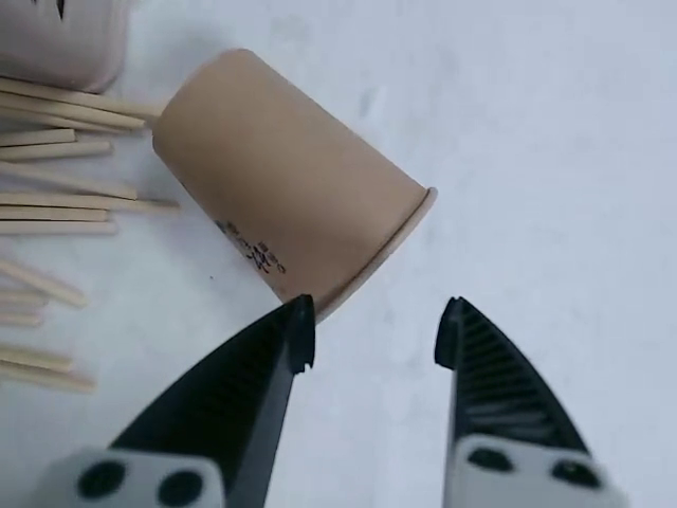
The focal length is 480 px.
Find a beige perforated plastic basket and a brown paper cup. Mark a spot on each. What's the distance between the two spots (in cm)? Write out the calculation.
Beige perforated plastic basket: pixel (61, 42), depth ≈ 16.2 cm
Brown paper cup: pixel (309, 201), depth ≈ 14.4 cm
Difference in the image plane ≈ 10.0 cm
Depth difference = 16.2 − 14.4 = 1.8 cm
Straight-line distance = √(difference in the image plane² + depth difference²) = √(10.0² + 1.8²) = 10.2 cm
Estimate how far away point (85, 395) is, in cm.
22.7
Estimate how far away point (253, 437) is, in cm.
8.7
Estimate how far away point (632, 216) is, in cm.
22.6
